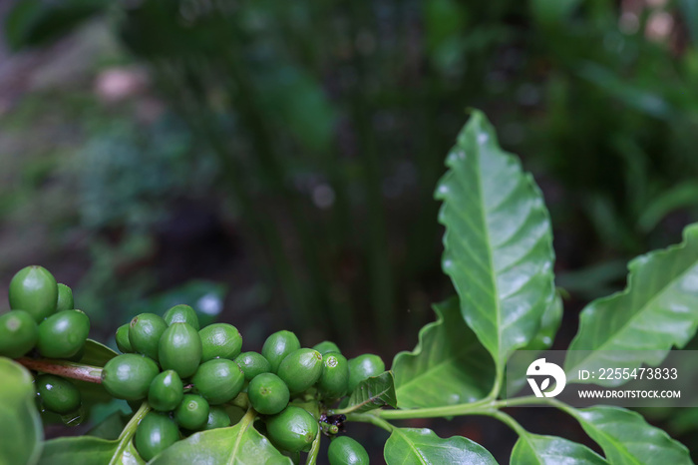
Let me know the depth of the unripe coffee cherry seen at (x=129, y=376). In m, please.
About 0.170 metres.
depth of the cluster of green coffee berry seen at (x=221, y=377)
In m, please.
About 0.175 metres.
Pick the nearer of the spot at (x=0, y=330) and the spot at (x=643, y=305).
The spot at (x=0, y=330).
From this vantage point, how far off is the spot at (x=681, y=322)? In m, please.
About 0.235 metres.
